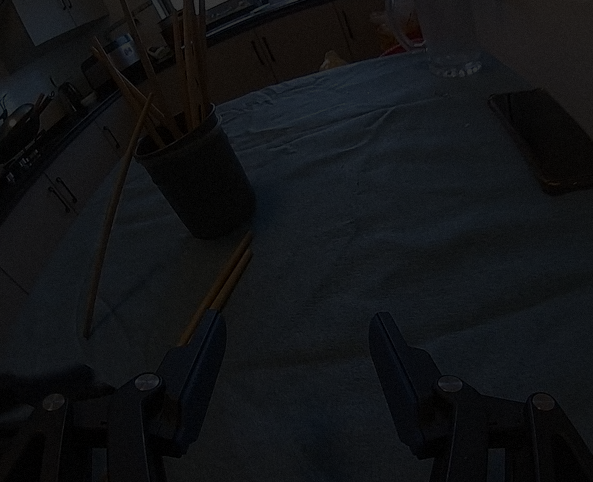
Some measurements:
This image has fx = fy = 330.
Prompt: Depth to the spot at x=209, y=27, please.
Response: 165.2 cm, roughly.

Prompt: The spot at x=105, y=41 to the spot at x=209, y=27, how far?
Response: Somewhere around 77.9 cm.

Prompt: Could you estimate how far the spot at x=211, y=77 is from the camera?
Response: Looks like 140.8 cm.

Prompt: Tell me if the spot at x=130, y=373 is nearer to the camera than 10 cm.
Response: Nope

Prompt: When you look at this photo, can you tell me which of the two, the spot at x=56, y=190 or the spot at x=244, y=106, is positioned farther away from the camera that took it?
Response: It would be the spot at x=56, y=190.

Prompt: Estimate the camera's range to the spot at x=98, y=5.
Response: The depth is 143.3 cm.

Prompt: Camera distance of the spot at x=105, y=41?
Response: It's about 168.2 cm away.

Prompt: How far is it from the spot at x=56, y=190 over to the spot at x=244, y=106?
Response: Straight line: 92.5 cm.

